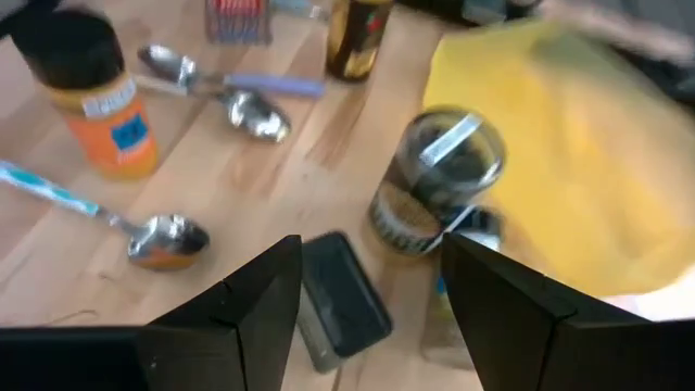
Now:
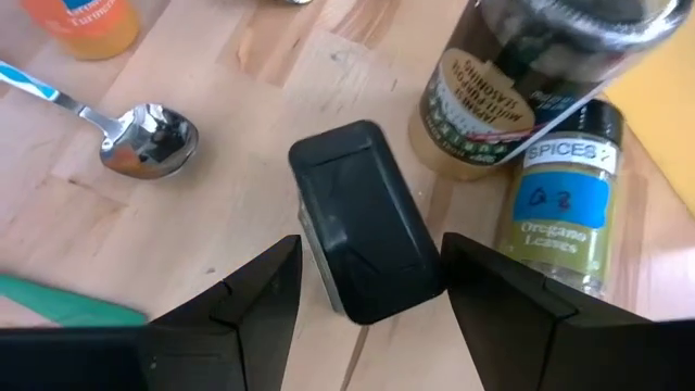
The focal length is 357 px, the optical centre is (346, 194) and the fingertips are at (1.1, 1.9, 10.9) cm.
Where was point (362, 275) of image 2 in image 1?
[344, 327]
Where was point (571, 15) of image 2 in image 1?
[445, 174]
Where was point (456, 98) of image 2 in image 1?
[391, 212]
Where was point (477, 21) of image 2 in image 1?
[398, 171]
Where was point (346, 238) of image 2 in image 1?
[333, 306]
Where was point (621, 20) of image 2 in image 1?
[471, 176]
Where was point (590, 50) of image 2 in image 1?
[458, 191]
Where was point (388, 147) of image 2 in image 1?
[349, 245]
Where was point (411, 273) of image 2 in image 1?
[372, 327]
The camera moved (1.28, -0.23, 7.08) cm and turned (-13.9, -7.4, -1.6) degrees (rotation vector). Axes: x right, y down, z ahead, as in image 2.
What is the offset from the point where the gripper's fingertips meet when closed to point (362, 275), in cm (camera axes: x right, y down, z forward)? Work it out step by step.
Same point in image 1: (344, 327)
Lens distortion: small
Corrected for the turn = (344, 327) rotated by (13.9, 7.4, 1.6) degrees = (387, 236)
Disparity in y = 236 - 275 = -39 px
Pixels from centre = 236 - 194 = 42 px
Depth = (focal length * move down - pixels from centre * move ahead) / disparity = (357 * (-0.23) - 42 * 7.08) / (-39) = (-82.11 - 297.36) / (-39) = -379.47 / (-39) = 9.7 cm
Right of the camera = (x - centre x) * depth / focal length = (362 - 346) * 9.7 / 357 = 0.4 cm
Down from the camera = (y - centre y) * depth / focal length = (275 - 194) * 9.7 / 357 = 2.2 cm
Offset = (right, down, depth) - fingertips = (0.4, 2.2, 9.7) - (1.1, 1.9, 10.9) = (-0.7, 0.3, -1.2) cm
Is that point where the fingertips would close? yes
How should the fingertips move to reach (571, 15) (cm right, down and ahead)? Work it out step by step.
Same point in image 1: (445, 174)
Lens distortion: small
Corrected for the turn = (445, 174) rotated by (13.9, 7.4, 1.6) degrees = (505, 85)
Disparity in y = 85 - 15 = 70 px
Pixels from centre = 85 - 194 = -109 px
Depth = (focal length * move down - pixels from centre * move ahead) / disparity = (357 * (-0.23) - (-109) * 7.08) / 70 = (-82.11 - (-771.72)) / 70 = 689.61 / 70 = 9.9 cm
Right of the camera = (x - centre x) * depth / focal length = (571 - 346) * 9.9 / 357 = 6.2 cm
Down from the camera = (y - centre y) * depth / focal length = (15 - 194) * 9.9 / 357 = -5.0 cm
Offset = (right, down, depth) - fingertips = (6.2, -5.0, 9.9) - (1.1, 1.9, 10.9) = (5.1, -6.9, -1.0) cm
Is that point where the fingertips would close? no
